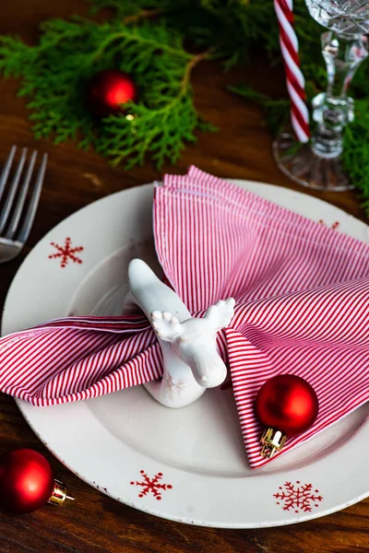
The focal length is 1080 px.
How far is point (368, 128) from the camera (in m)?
0.77
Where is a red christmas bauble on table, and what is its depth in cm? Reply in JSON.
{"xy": [285, 410], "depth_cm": 55.0}
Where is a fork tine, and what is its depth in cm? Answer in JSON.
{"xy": [32, 204], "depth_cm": 70.9}
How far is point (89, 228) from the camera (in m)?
0.67
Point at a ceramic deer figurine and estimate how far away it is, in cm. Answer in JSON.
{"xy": [180, 338], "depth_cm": 53.2}
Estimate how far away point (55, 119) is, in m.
0.78
